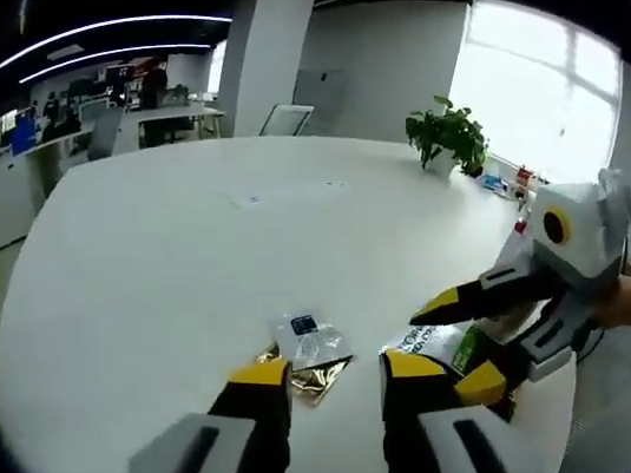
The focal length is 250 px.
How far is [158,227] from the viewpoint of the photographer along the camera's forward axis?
12.70 inches

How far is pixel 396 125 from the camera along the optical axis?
2454mm

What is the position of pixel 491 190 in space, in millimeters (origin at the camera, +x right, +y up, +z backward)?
(863, 235, -995)

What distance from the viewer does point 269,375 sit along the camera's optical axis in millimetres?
91

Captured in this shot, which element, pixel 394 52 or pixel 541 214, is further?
pixel 394 52

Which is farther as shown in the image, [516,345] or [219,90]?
[219,90]

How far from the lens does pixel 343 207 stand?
472 millimetres

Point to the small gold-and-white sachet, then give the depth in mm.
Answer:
(313, 346), 205 mm

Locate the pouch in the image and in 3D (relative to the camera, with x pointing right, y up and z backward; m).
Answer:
(432,343), at (0.115, -0.108, -0.213)

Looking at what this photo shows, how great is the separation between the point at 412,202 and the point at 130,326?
58.7 cm

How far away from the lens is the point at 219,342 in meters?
0.192

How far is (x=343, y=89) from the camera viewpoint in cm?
275.9

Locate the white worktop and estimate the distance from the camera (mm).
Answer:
[164, 254], 274 mm

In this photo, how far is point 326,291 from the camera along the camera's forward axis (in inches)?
10.59

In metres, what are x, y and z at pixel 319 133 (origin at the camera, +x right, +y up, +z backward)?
(0.031, 1.415, -3.240)

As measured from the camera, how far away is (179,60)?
383.8cm

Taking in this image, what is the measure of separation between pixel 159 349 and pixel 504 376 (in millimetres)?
255

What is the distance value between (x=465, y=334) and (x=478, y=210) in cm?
56.1

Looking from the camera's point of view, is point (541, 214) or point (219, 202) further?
point (219, 202)

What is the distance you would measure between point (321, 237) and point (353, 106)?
290.3 centimetres

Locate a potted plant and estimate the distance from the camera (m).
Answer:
(451,137), 0.795 m
